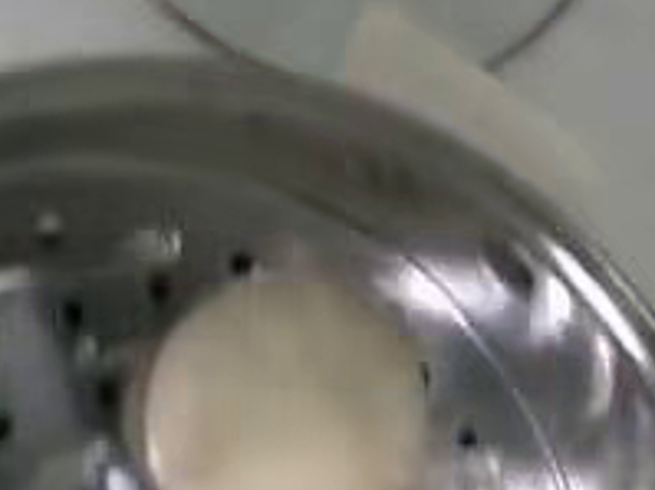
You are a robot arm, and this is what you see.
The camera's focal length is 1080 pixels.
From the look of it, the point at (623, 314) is 25 cm from the camera.
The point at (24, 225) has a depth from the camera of 28 cm.
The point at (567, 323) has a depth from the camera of 27 cm.
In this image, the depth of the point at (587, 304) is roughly 26 cm.
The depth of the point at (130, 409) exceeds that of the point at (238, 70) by 5 cm.
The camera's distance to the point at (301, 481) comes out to 26 cm.
